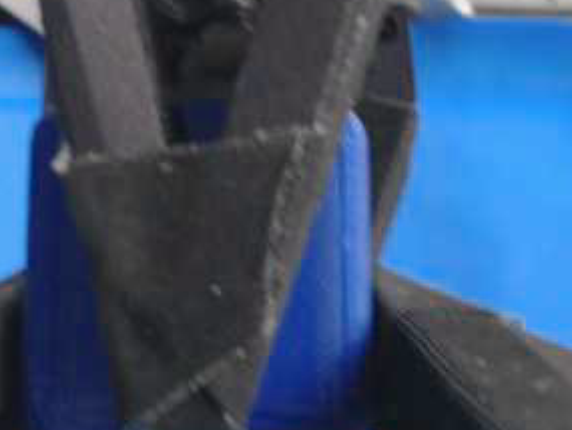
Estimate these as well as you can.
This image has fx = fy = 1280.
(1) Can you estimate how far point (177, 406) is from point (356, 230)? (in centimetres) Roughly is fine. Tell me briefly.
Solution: About 3cm apart.
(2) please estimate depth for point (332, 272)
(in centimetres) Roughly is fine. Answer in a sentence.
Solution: The camera is 14cm from point (332, 272).
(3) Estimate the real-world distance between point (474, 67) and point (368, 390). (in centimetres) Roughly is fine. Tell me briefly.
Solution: approx 54cm
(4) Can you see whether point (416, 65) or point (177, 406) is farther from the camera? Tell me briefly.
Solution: Looks like point (416, 65).
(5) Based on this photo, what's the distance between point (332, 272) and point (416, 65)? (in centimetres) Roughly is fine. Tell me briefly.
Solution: ~54cm
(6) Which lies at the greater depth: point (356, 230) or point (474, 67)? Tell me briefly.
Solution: Point (474, 67).
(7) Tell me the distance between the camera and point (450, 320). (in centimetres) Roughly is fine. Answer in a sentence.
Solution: Its depth is about 14cm.
